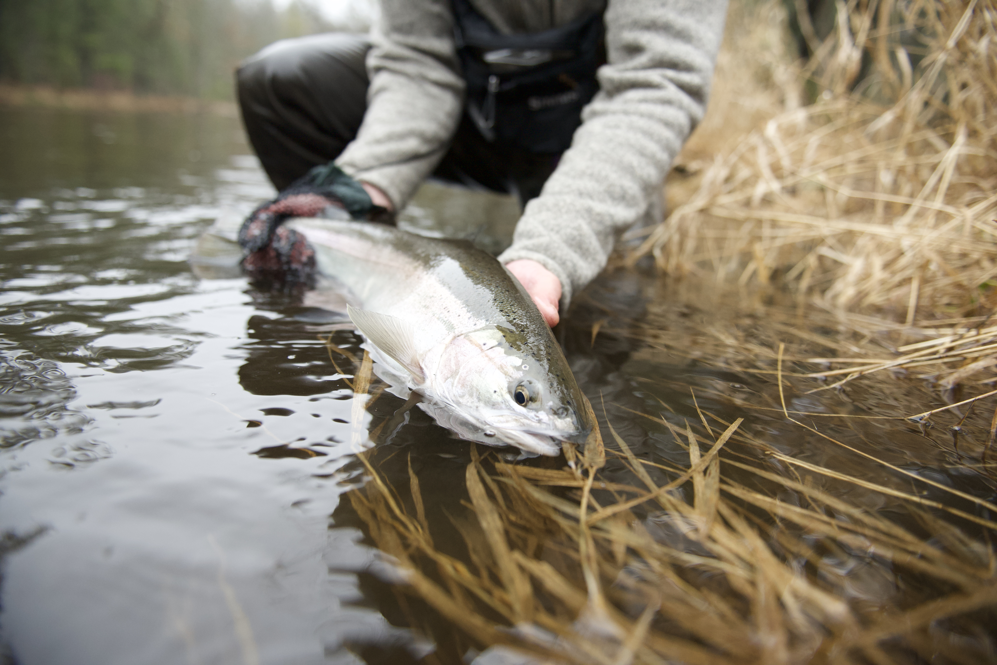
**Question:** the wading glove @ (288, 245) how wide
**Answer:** Width-wise, the wading glove @ (288, 245) comes in at 3.5 inches.

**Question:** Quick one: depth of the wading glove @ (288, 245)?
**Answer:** From the viewpoint of this photo, the wading glove @ (288, 245) is 24.9 inches away.

